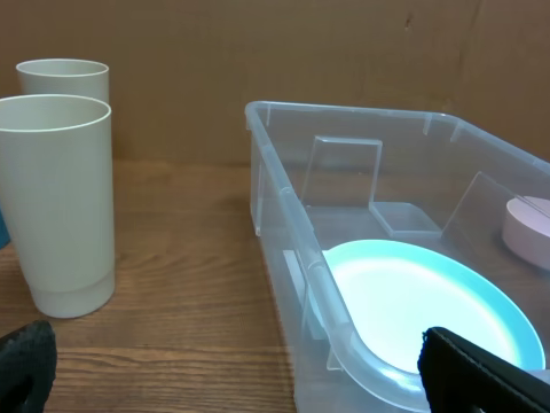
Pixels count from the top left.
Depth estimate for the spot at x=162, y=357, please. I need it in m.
0.279
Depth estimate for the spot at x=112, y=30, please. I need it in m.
0.490
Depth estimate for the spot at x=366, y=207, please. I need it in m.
0.531
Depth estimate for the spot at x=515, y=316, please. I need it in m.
0.338
